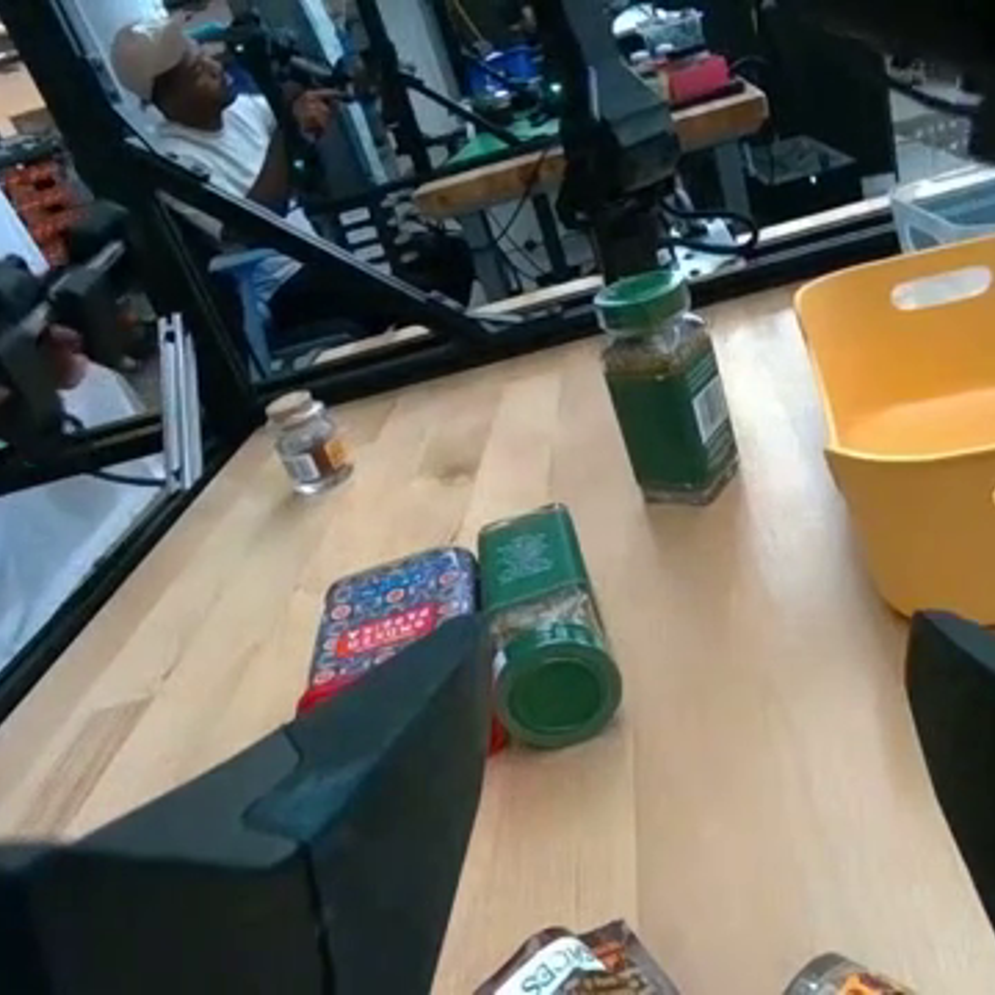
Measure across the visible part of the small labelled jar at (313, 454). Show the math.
Physical size ≈ 6.9 cm
Opposite edges: (284, 395), (330, 487)
Apparent size = √((330 − 284)² + (487 − 395)²) = 103 px
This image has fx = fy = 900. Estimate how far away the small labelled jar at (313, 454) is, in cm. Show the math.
Depth = focal length × physical size / apparent size = 900 × 6.9 / 103 = 60.3 cm
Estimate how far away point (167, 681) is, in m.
0.460
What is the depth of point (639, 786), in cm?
30.3
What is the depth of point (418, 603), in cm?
35.4
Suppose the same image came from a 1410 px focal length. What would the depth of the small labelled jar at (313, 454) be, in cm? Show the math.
Depth = focal length × physical size / apparent size = 1410 × 6.9 / 103 = 94.5 cm
